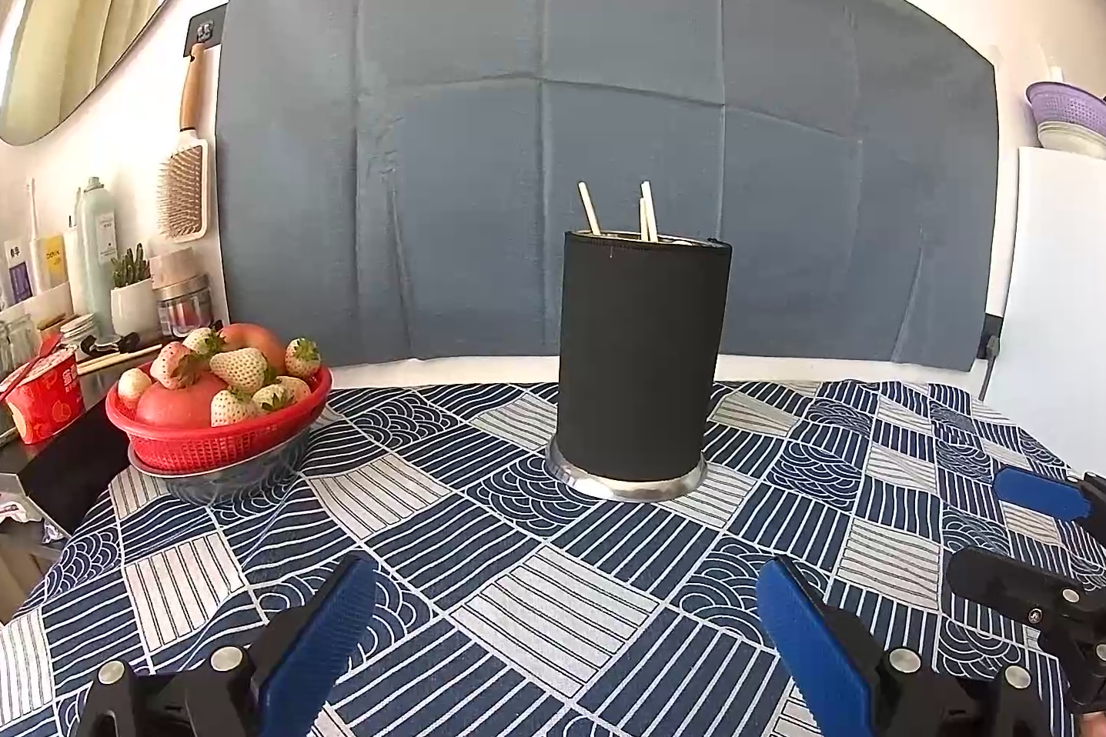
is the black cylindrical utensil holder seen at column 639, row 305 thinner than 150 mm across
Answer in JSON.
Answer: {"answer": true}
